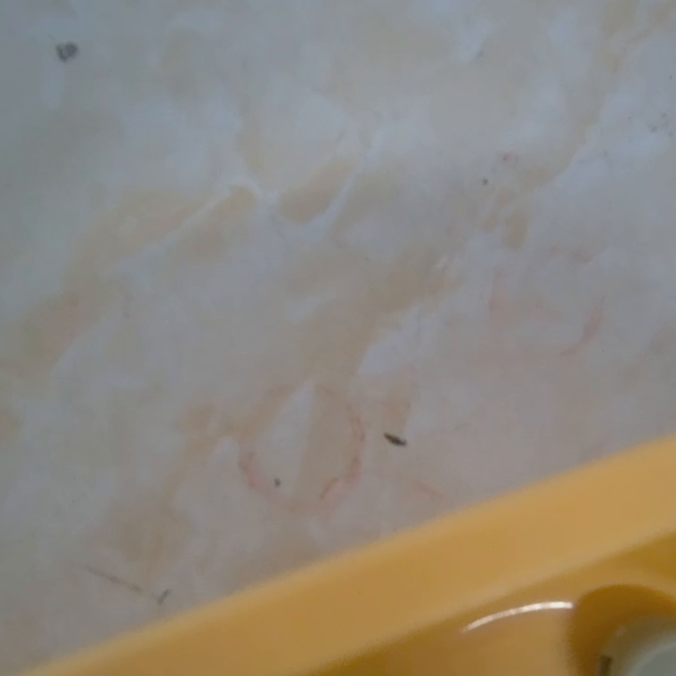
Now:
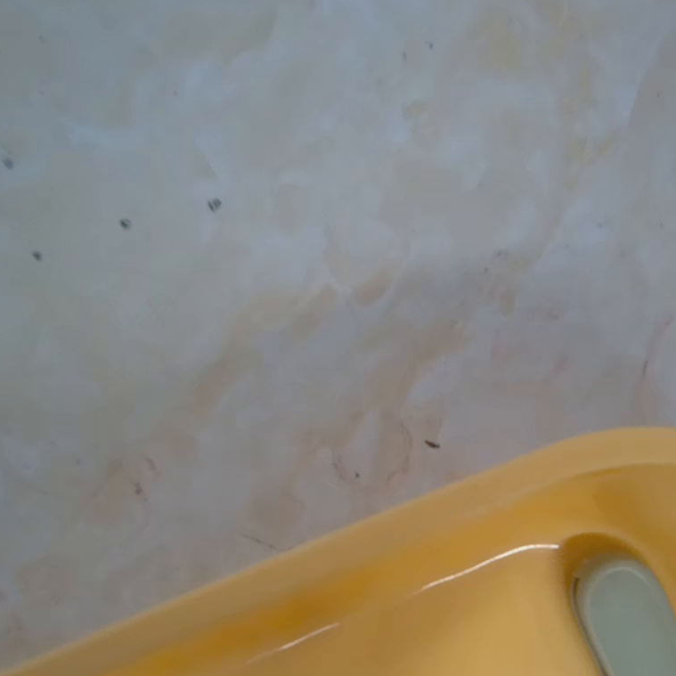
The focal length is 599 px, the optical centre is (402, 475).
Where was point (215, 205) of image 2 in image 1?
[67, 52]
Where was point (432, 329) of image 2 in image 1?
[400, 264]
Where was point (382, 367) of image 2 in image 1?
[322, 318]
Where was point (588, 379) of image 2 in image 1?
[629, 353]
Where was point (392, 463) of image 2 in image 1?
[331, 466]
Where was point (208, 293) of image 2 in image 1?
[52, 188]
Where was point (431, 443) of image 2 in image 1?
[393, 437]
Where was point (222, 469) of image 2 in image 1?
[61, 465]
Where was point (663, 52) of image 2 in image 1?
out of view
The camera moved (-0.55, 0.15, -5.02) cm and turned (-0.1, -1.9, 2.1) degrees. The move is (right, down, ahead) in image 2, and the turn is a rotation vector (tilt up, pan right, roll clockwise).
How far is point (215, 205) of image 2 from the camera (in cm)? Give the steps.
Same point in image 1: (67, 52)
Lens distortion: small, but non-square pixels can throw off triangulation
Estimated depth ≈ 14.4 cm
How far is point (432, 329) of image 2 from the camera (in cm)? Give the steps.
Same point in image 1: (400, 264)
Lens distortion: small, but non-square pixels can throw off triangulation
Estimated depth ≈ 14.7 cm
